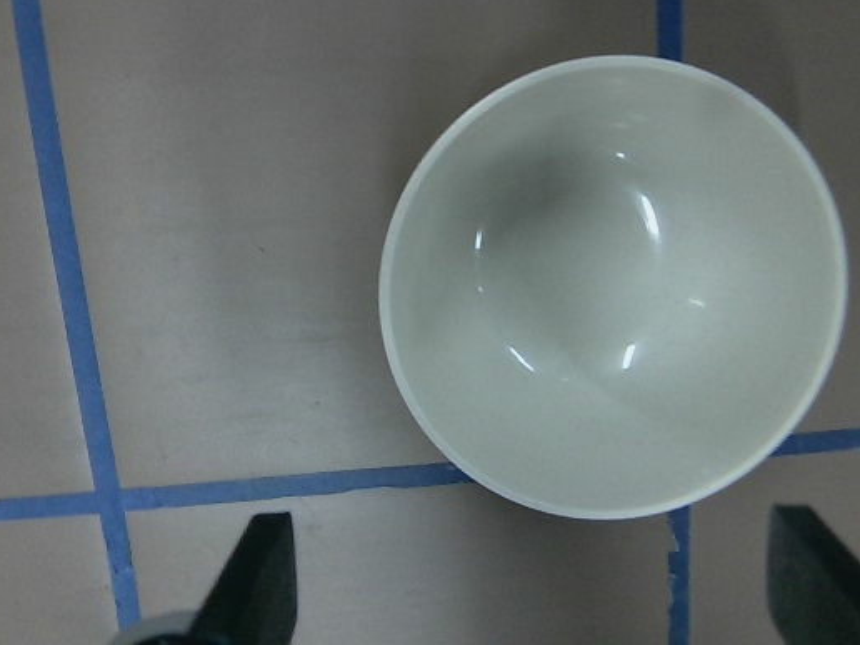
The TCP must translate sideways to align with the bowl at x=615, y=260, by 47 millimetres to the right.
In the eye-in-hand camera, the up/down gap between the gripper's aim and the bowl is 35 millimetres up.
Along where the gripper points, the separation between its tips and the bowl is 157 millimetres.
